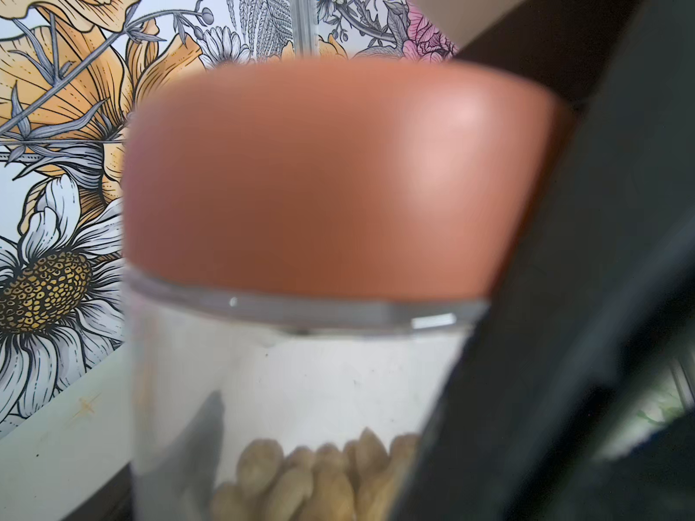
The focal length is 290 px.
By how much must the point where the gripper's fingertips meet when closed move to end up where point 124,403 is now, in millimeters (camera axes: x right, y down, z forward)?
(-289, 127, 284)

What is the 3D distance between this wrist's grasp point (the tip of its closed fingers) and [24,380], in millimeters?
490

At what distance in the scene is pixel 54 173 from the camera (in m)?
0.34

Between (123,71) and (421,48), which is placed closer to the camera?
(123,71)

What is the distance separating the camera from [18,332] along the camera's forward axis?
1.131 feet

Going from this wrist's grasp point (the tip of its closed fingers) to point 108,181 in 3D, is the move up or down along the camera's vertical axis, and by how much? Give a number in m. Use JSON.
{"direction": "up", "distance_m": 0.147}

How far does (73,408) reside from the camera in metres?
0.38

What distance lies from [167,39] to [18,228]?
0.965 feet

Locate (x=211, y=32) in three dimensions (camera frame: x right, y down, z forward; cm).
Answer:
(-21.6, -33.9, 45.1)

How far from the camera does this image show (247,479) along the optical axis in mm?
67

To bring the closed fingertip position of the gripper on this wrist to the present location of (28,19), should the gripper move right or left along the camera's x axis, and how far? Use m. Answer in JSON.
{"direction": "left", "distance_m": 0.324}

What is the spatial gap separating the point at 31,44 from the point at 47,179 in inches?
5.14

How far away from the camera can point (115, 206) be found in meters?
0.40

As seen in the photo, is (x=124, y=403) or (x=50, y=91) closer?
(x=50, y=91)

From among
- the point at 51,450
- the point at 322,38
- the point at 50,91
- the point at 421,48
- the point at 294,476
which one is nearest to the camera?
the point at 294,476

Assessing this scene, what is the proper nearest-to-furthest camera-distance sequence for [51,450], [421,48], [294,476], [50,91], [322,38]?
1. [294,476]
2. [50,91]
3. [51,450]
4. [421,48]
5. [322,38]

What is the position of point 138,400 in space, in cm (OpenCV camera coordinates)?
(-6.0, 3.8, 8.5)

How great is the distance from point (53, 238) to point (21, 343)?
4.90 inches

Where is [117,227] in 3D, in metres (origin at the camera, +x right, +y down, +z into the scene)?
(-0.327, -0.044, 0.409)

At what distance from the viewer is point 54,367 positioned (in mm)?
387

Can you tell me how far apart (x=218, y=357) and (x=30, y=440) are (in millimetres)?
477

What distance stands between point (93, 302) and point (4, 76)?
261 mm

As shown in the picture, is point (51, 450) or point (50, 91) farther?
point (51, 450)

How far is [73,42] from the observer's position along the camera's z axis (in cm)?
31.8

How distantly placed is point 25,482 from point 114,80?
17.48 inches

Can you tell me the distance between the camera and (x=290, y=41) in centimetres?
59.8

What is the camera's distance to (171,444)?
2.81 inches
